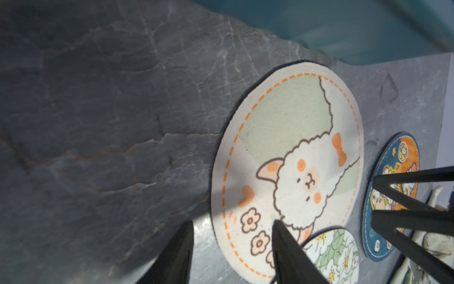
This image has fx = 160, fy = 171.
**Question:** What's the depth of the alpaca coaster at (287, 169) in this frame, in inches? Tell me briefly.
**Answer:** That's 5 in.

**Question:** What's the horizontal offset of the alpaca coaster at (287, 169) from the tool tip in this view, in inches? Tell me briefly.
**Answer:** My estimate is 2 in to the right.

